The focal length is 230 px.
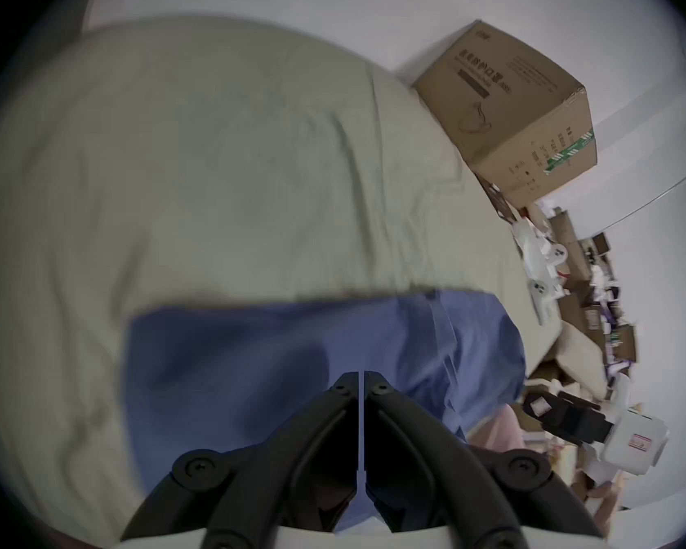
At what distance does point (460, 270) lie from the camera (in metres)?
0.307

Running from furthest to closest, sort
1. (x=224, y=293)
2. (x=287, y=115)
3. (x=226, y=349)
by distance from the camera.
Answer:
(x=287, y=115) > (x=224, y=293) > (x=226, y=349)

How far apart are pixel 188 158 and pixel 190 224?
7.3 cm

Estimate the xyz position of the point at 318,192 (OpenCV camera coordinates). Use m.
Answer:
(-0.025, -0.081, 0.220)

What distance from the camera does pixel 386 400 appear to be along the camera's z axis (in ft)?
0.244

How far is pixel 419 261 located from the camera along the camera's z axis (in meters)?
0.260

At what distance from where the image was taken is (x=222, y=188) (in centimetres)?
16.8

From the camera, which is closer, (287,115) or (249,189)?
(249,189)

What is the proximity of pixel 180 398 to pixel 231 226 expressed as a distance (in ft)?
0.401

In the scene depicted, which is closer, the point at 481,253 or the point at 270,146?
the point at 270,146

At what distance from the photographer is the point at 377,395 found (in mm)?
78

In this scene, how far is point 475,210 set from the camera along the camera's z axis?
1.472 ft

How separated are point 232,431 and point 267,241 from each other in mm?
132

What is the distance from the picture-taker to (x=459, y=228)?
35.7 centimetres

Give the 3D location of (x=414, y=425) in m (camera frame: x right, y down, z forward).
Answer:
(0.022, 0.047, 0.061)

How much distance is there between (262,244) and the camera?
0.554 feet

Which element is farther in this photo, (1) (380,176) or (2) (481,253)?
(2) (481,253)

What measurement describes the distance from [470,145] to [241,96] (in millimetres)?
687

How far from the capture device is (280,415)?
0.380ft

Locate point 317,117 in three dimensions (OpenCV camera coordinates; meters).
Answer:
(-0.040, -0.220, 0.278)

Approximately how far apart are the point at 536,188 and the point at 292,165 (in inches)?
40.09

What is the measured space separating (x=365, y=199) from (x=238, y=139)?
15.3 cm

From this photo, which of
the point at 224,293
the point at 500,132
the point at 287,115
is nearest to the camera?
the point at 224,293
